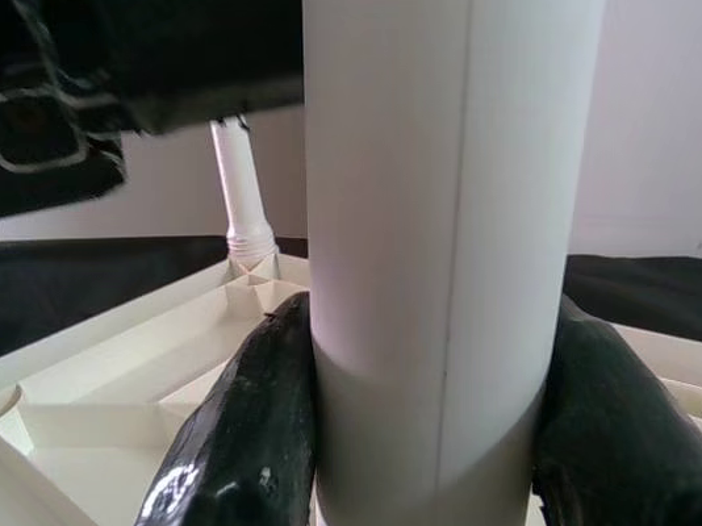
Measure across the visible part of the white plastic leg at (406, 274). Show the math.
True size ≈ 3.2 cm
Endpoints: (312, 274), (561, 274)
Size in the image = 561 - 312 = 249 px
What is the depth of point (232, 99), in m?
0.073
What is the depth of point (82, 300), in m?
0.521
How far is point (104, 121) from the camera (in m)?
0.080
